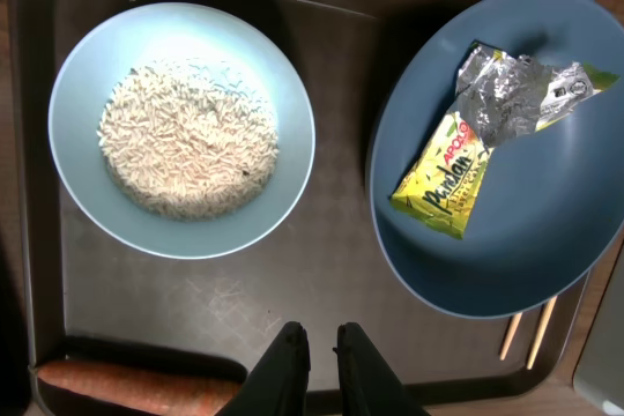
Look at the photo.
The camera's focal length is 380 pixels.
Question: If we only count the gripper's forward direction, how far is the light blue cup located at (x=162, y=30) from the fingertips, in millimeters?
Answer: 131 millimeters

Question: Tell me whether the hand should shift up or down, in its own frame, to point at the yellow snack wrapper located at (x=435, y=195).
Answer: down

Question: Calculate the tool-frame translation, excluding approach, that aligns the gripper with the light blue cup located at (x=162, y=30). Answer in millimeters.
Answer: left 75 millimeters, up 70 millimeters

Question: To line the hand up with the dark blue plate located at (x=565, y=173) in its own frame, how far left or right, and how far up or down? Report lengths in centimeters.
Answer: right 19 centimeters, down 3 centimeters

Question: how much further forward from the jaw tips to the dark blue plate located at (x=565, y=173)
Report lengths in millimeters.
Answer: 192 millimeters

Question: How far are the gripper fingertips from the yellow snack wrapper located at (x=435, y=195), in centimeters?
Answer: 19 centimeters

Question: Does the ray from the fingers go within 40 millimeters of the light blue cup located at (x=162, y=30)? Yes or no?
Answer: no

